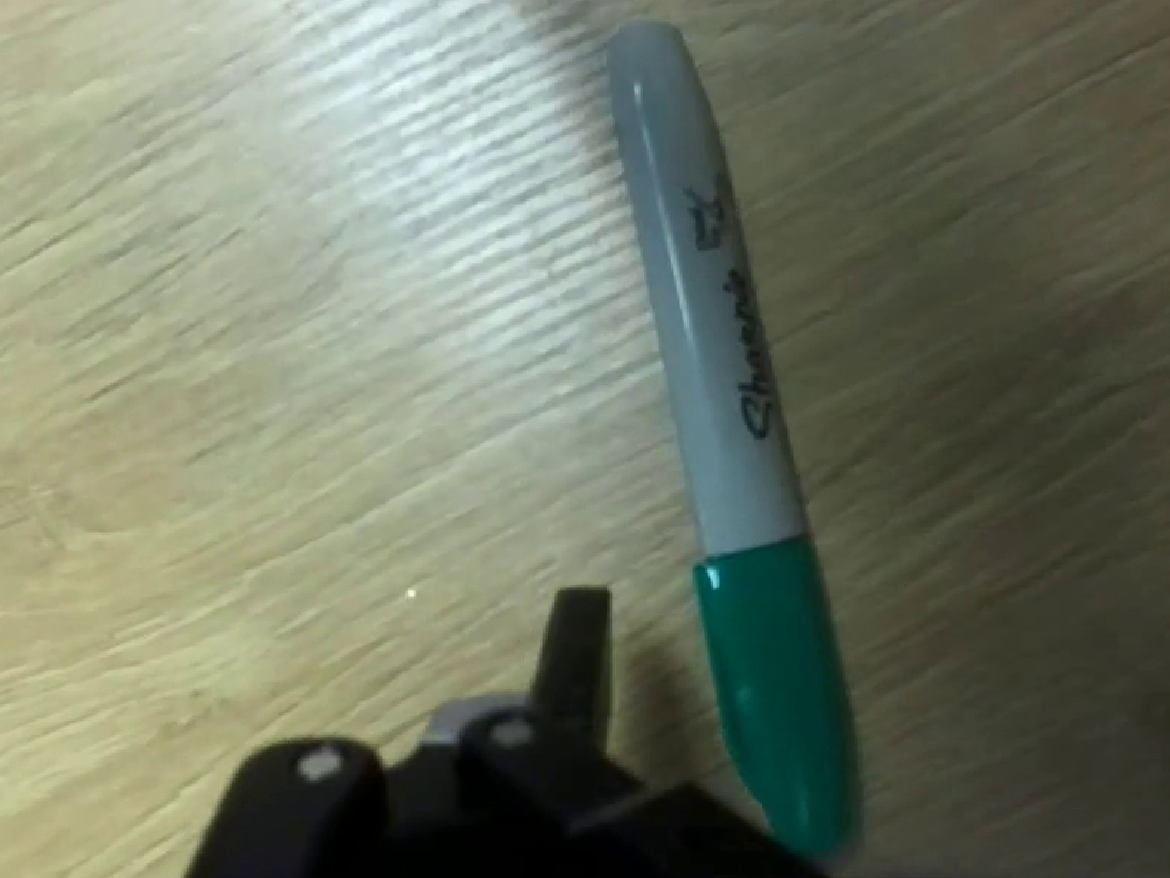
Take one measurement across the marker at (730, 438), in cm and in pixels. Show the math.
True span ≈ 1.8 cm
Endpoints: (679, 449), (785, 428)
Span in pixels = sqrt((785 - 679)^2 + (449 - 428)^2) = 108 px
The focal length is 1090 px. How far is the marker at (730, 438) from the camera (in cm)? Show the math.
Depth = focal length * true span / span in pixels = 1090 * 1.8 / 108 = 18.2 cm
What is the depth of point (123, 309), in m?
0.194
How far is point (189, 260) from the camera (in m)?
0.193
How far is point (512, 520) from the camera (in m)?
0.194
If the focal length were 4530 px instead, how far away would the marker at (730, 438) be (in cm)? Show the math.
Depth = focal length * true span / span in pixels = 4530 * 1.8 / 108 = 75.5 cm
